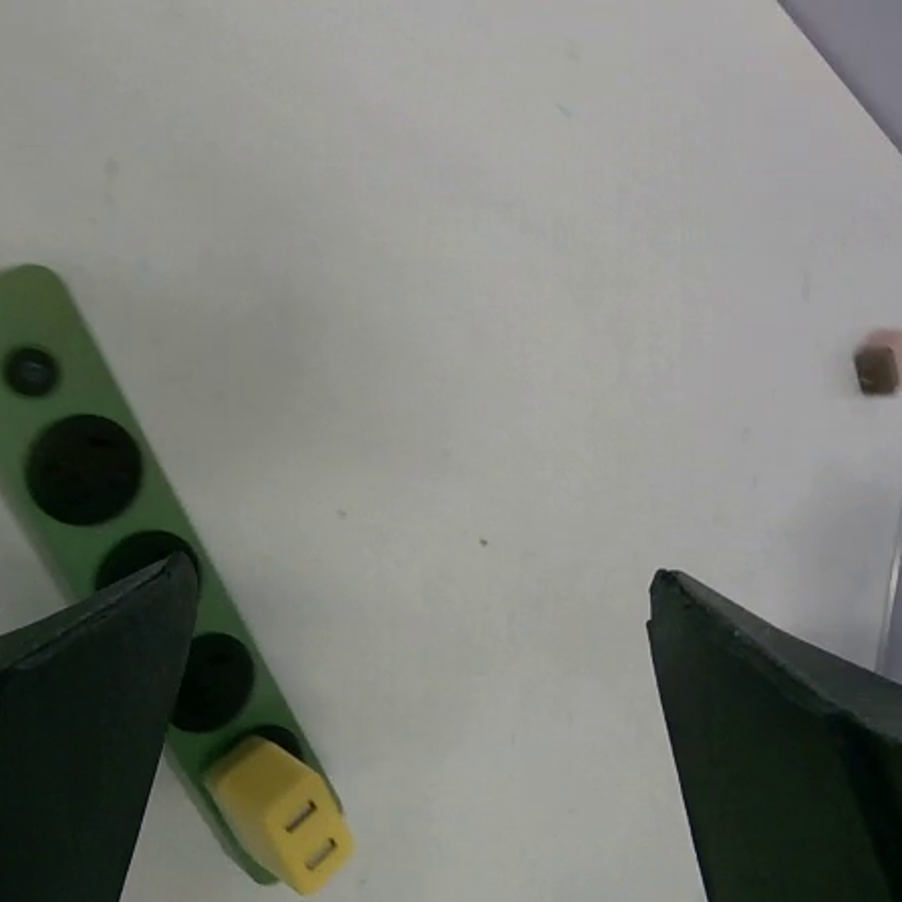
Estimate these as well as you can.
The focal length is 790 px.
I need the length of the yellow plug near <278, 806>. Roughly is fine. Use a full sentence. -> Along its longest axis, the yellow plug near <278, 806> measures 58 millimetres.
How far back from the lens is the long green power strip near <15, 361>? Roughly is fine. Use a full sentence. -> From the look of it, the long green power strip near <15, 361> is 241 millimetres from the camera.
please estimate depth for the yellow plug near <278, 806>
Roughly is fine. Use a full sentence. -> The estimated depth of the yellow plug near <278, 806> from the camera is 258 millimetres.
